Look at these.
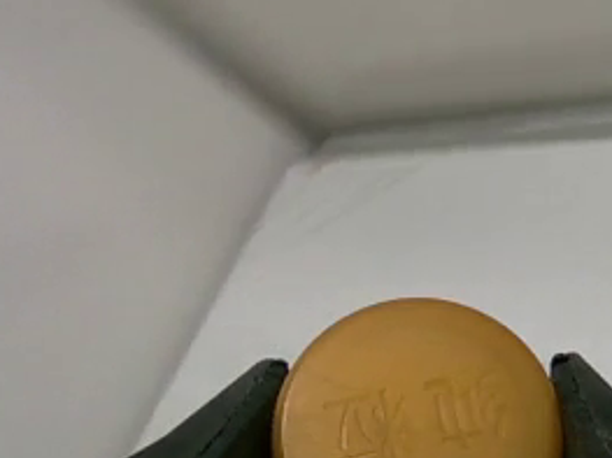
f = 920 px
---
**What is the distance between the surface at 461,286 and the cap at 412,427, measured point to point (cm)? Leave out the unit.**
59.4

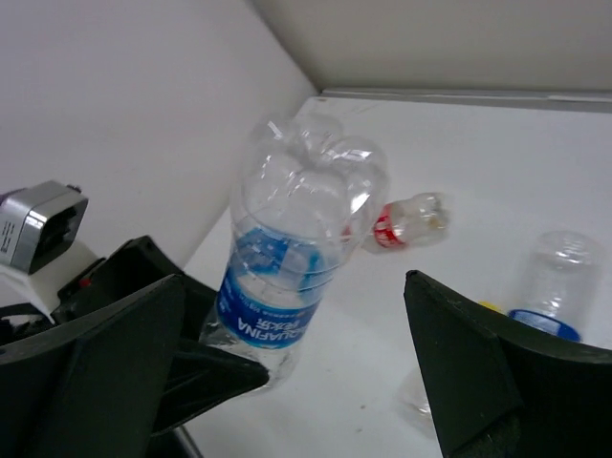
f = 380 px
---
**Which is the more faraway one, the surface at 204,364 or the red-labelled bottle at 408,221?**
red-labelled bottle at 408,221

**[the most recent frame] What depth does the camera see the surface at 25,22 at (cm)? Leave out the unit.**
59.1

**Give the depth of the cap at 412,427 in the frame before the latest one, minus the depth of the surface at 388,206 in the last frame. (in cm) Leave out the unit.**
-41.7

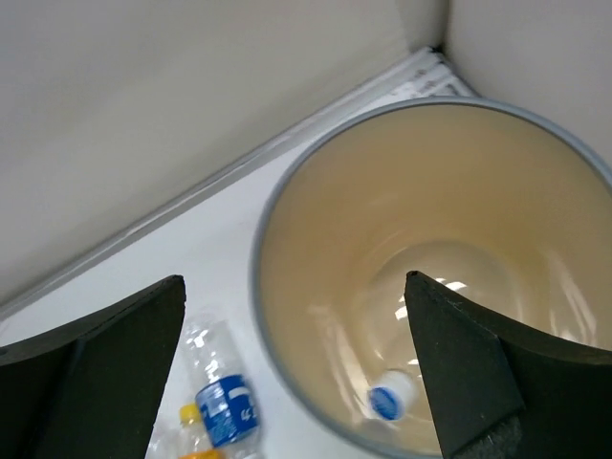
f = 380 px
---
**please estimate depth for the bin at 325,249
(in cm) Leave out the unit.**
36.2

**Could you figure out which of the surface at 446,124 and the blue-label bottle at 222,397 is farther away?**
blue-label bottle at 222,397

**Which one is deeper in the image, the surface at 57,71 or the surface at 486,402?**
surface at 57,71

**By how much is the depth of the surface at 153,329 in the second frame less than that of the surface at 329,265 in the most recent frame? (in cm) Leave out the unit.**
26.0

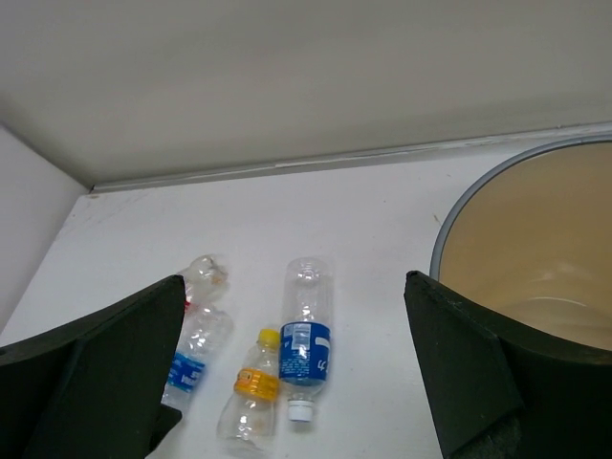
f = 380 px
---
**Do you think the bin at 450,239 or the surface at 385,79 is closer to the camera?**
bin at 450,239

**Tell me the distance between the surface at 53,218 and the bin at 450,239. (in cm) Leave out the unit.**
93.3

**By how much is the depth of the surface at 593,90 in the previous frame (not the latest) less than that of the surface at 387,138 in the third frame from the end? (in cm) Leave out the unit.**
31.6

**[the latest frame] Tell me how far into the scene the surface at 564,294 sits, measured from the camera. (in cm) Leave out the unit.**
43.3

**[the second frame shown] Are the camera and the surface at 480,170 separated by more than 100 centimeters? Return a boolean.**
False

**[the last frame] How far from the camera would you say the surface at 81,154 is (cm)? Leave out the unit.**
86.9

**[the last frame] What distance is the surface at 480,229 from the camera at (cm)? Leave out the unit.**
31.2

